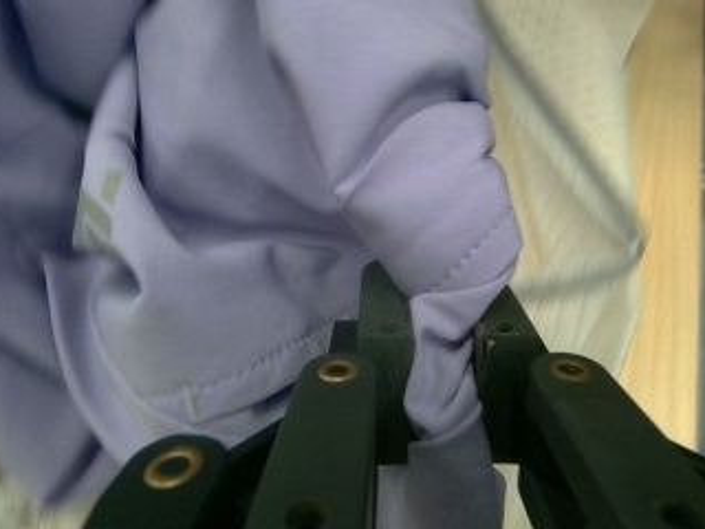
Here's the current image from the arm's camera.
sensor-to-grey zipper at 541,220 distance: not in this picture
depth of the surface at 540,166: 18.9 cm
